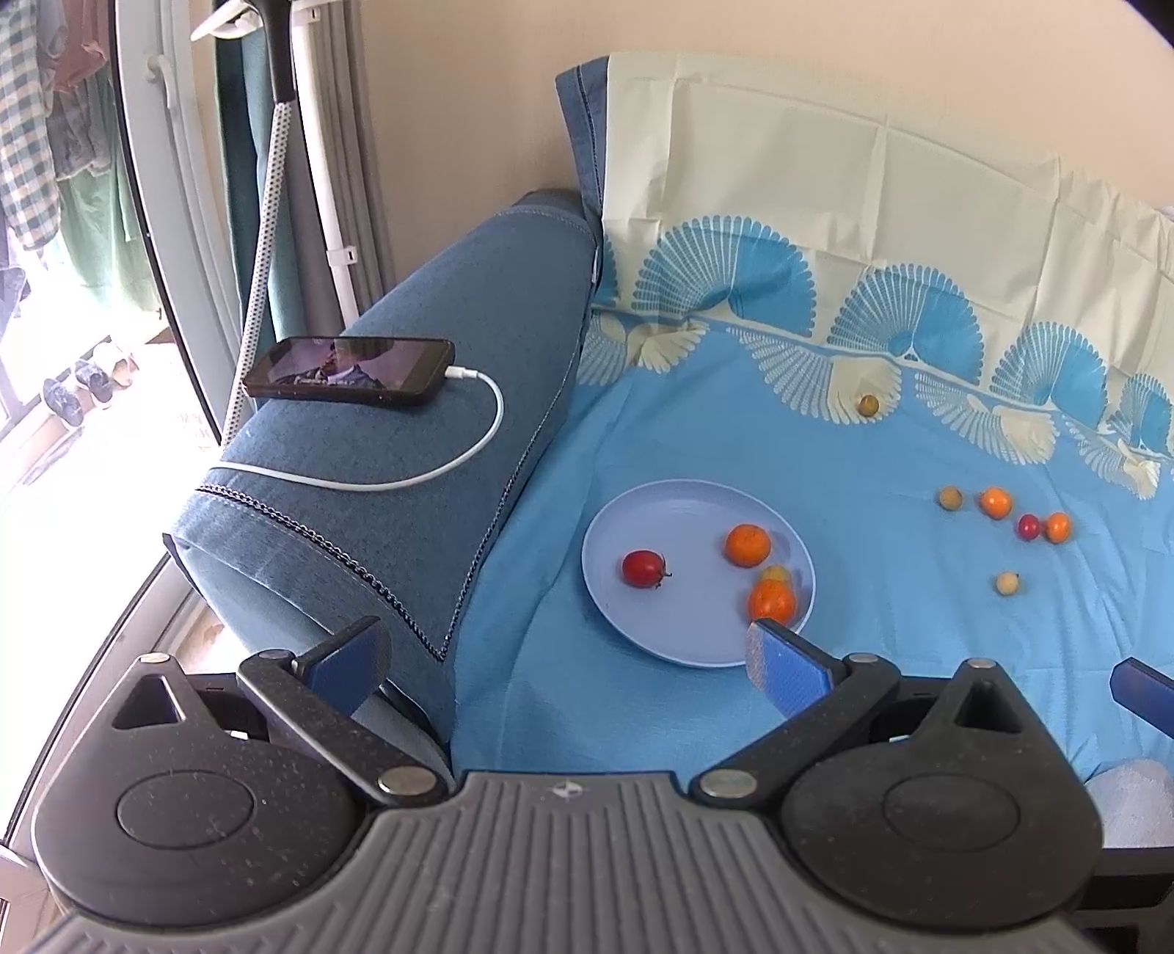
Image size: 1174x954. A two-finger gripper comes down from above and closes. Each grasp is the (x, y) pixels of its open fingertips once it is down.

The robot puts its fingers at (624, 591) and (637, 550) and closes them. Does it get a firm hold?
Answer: Yes

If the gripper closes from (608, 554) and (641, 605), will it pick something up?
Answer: No

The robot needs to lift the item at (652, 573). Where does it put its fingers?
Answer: [[626, 548], [660, 598]]

